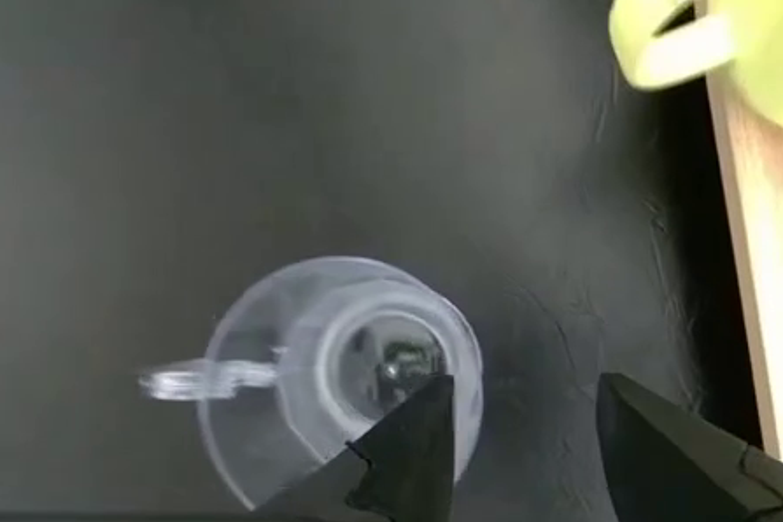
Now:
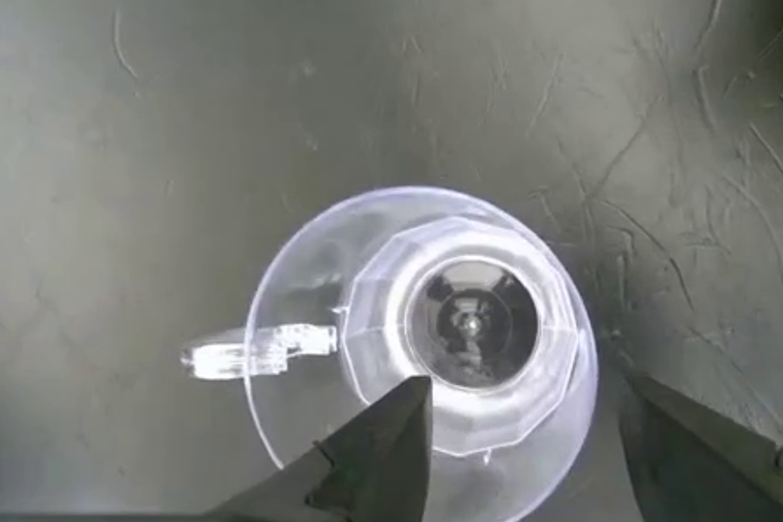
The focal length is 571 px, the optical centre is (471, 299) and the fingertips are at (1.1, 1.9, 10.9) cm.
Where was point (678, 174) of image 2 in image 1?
[565, 257]
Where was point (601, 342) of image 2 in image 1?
[495, 389]
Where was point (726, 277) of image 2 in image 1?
[600, 342]
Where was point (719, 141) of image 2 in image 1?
[597, 233]
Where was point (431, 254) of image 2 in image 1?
[361, 308]
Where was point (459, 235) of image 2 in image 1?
[386, 294]
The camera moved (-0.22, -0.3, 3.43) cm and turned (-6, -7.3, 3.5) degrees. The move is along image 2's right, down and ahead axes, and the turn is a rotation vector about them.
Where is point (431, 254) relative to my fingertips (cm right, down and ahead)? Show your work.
In image 1: (361, 308)
Lens distortion: small
Corrected for the turn = (361, 308) rotated by (6, 7.3, -3.5) degrees = (434, 253)
Disparity in x = 434 - 431 = 3 px, too small to triangulate
Depth by eye: about 13.0 cm
Right of the camera = (x - centre x) * depth / focal length = (431 - 471) * 13.0 / 571 = -0.9 cm
Down from the camera = (y - centre y) * depth / focal length = (254 - 299) * 13.0 / 571 = -1.0 cm
From the fingertips = (right, down, depth) - fingertips = (-0.9, -1.0, 13.0) - (1.1, 1.9, 10.9) = (-2.0, -2.9, 2.1) cm
Would the fingertips close on that exact spot? no
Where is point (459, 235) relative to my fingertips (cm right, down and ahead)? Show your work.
In image 1: (386, 294)
Lens distortion: small
Corrected for the turn = (386, 294) rotated by (6, 7.3, -3.5) degrees = (457, 237)
Disparity in x = 457 - 459 = -2 px, too small to triangulate
Depth by eye: about 13.1 cm
Right of the camera = (x - centre x) * depth / focal length = (459 - 471) * 13.1 / 571 = -0.3 cm
Down from the camera = (y - centre y) * depth / focal length = (235 - 299) * 13.1 / 571 = -1.5 cm
From the fingertips = (right, down, depth) - fingertips = (-0.3, -1.5, 13.1) - (1.1, 1.9, 10.9) = (-1.4, -3.4, 2.2) cm
Would the fingertips close on that exact spot? no
